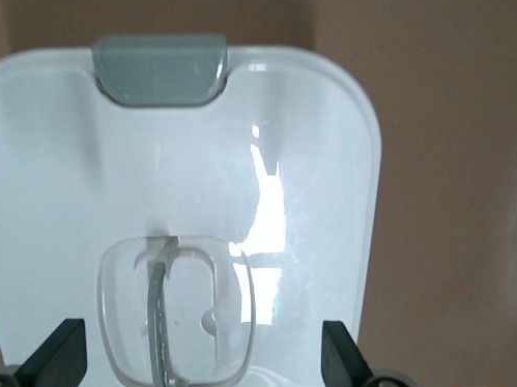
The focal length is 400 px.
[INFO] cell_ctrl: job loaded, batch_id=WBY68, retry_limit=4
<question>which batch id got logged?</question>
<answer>The logged batch id is WBY68.</answer>
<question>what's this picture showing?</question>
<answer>A wrist-camera view of a shiny white lid-like panel with a grey tab and a clear rounded piece on it, with a brown surface behind.</answer>
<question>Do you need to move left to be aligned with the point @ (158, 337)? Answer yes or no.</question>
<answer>yes</answer>
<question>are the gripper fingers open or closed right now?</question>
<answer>Open, spread apart</answer>
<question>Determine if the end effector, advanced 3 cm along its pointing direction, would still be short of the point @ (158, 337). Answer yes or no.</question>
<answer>yes</answer>
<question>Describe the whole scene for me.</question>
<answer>A glossy white panel or lid with rounded corners and a grey tab on its top edge sits against a plain brown surface. A clear, rounded-square piece is near the lower middle of the panel, with bright light reflecting beside it. Two dark gripper fingers come in from the bottom left and bottom right.</answer>
